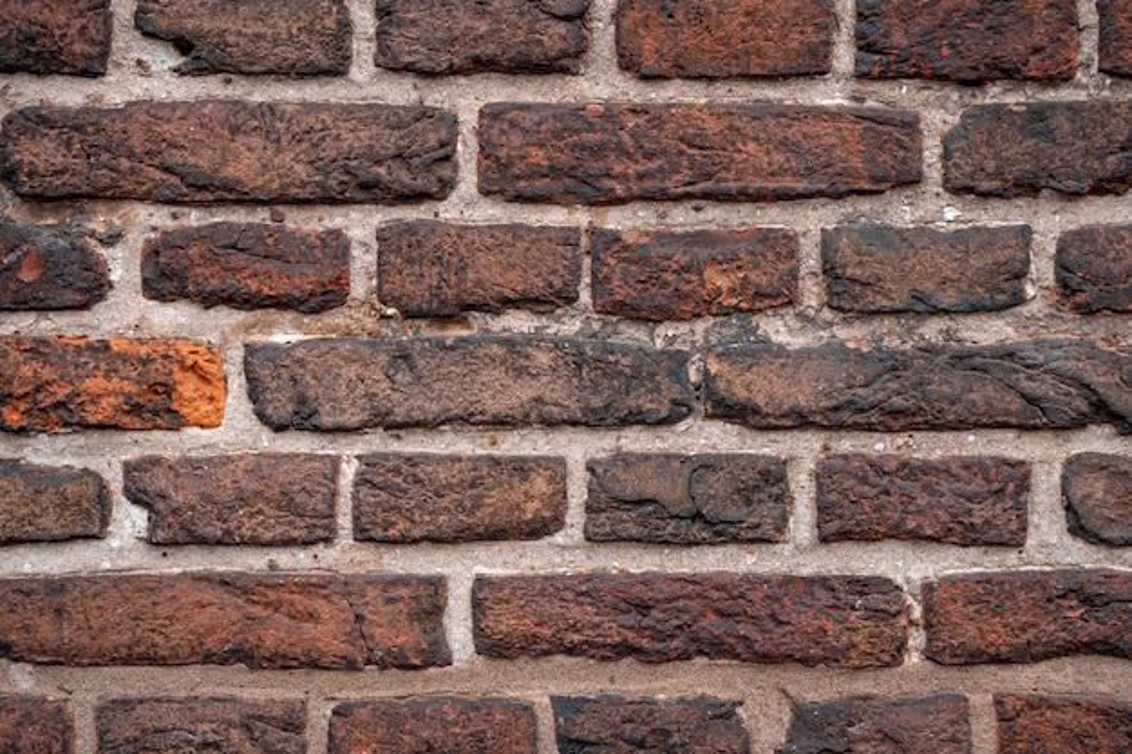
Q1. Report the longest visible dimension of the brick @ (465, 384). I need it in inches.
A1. It's about 8.6 inches long.

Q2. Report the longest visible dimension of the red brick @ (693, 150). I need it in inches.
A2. It's about 8.6 inches long.

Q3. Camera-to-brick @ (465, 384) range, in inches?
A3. About 29.2 inches.

